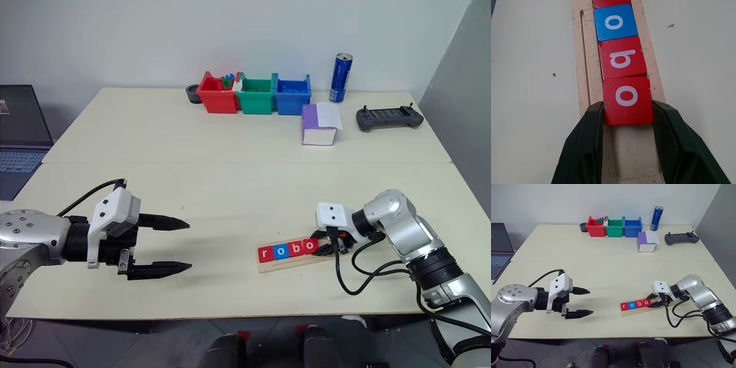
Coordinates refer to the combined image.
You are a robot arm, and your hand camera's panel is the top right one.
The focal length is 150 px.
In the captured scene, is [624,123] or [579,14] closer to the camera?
[624,123]

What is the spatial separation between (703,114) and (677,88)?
0.084ft

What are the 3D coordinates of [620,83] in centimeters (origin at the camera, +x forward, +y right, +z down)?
(9.3, 0.6, -0.5)

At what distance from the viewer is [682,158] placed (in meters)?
0.060

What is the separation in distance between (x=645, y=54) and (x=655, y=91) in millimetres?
29

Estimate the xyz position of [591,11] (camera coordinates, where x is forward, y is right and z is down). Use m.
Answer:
(0.123, -0.017, -0.066)

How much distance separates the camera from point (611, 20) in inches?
4.43

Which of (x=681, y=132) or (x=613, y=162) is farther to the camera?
(x=613, y=162)

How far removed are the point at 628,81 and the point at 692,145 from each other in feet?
0.158

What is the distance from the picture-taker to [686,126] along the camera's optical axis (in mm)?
68

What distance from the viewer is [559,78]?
0.121 metres

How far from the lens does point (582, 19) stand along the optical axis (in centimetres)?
12.4

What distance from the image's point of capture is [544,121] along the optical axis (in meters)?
0.113

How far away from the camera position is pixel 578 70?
0.112m

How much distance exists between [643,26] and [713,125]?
0.296 feet

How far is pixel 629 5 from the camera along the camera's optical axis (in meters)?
0.116

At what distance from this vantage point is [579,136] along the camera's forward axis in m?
0.066

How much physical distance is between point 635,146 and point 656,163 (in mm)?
16

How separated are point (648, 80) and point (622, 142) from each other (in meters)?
0.042

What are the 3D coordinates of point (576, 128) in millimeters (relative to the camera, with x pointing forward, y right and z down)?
(70, -16, 17)
